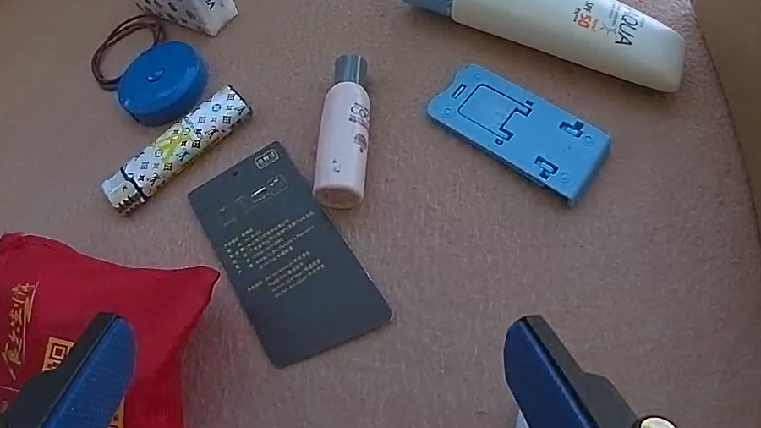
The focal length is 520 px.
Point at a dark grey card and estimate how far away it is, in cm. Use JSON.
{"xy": [307, 294], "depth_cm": 20.1}
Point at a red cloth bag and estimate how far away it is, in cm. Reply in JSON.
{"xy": [44, 291], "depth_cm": 17.6}
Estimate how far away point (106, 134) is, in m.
0.270
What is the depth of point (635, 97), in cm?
20.6
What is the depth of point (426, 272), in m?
0.194
